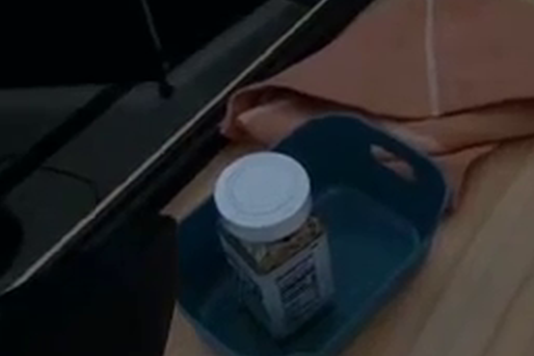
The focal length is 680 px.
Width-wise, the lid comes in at 4 cm.
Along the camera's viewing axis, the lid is 31 cm out.
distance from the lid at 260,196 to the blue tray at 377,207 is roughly 14 cm
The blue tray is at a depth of 43 cm.
